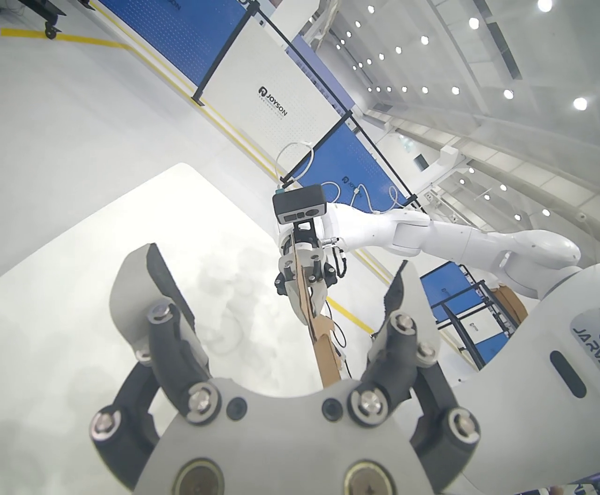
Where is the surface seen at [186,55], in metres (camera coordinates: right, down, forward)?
(-1.110, -2.168, 2.344)

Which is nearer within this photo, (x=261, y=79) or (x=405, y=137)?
(x=261, y=79)

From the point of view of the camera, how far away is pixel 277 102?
2544 mm

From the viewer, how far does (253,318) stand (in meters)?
0.469

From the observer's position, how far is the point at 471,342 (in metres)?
1.626

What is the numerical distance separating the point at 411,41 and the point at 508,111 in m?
2.453

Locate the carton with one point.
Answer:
(323, 347)

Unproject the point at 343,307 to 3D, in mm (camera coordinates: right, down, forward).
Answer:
(552, 543, 2181)

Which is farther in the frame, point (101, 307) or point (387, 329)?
point (101, 307)

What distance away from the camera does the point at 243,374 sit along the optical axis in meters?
0.376

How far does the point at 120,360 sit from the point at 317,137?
2967 millimetres

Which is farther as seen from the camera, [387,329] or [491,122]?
[491,122]

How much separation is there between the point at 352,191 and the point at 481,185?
393.5 centimetres

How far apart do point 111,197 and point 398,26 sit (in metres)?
6.464

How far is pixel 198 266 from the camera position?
43.8cm

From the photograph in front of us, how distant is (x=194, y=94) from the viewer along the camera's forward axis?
8.318ft

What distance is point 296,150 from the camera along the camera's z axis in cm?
285.9

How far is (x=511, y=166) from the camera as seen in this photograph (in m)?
4.230
